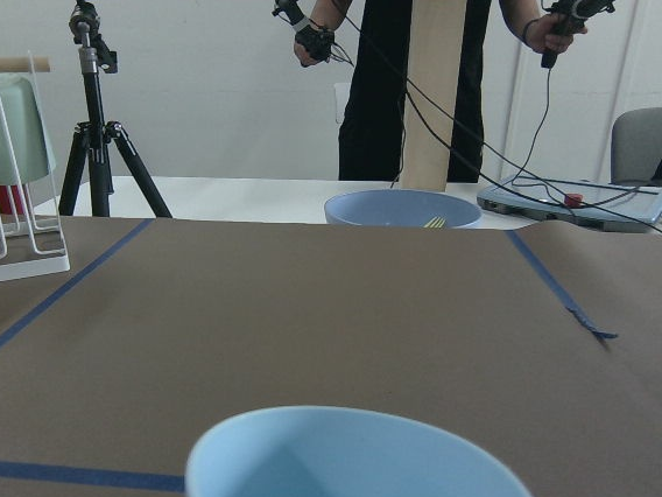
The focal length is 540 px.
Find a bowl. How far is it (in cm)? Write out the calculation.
Position in the image: (373, 208)
Endpoints: (324, 208), (478, 208)
Apparent size = 478 - 324 = 154 px
Actual size: about 19.6 cm
Depth = focal length * actual size / apparent size = 540 * 19.6 / 154 = 68.7 cm
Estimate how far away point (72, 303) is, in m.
0.418
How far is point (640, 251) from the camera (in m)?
0.520
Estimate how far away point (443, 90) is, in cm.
107.7
